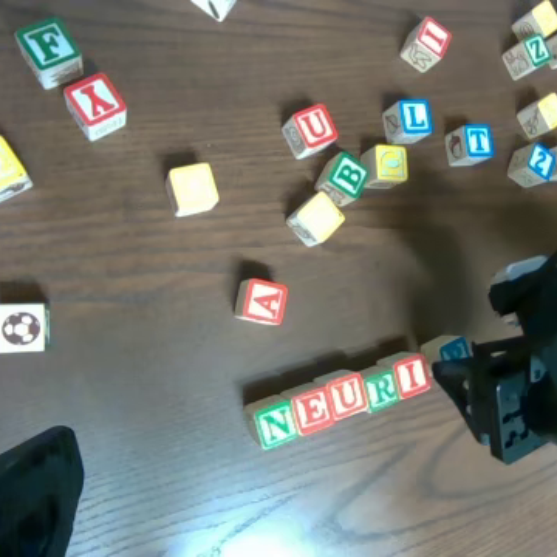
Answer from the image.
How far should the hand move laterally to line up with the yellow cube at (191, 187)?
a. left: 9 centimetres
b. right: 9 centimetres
a.
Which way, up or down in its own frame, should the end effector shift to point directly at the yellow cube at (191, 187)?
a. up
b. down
b.
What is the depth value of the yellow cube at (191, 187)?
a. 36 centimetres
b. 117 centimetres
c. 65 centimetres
a.
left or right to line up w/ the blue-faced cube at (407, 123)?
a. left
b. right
b.
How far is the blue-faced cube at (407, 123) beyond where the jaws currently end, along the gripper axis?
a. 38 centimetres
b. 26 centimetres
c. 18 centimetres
a.
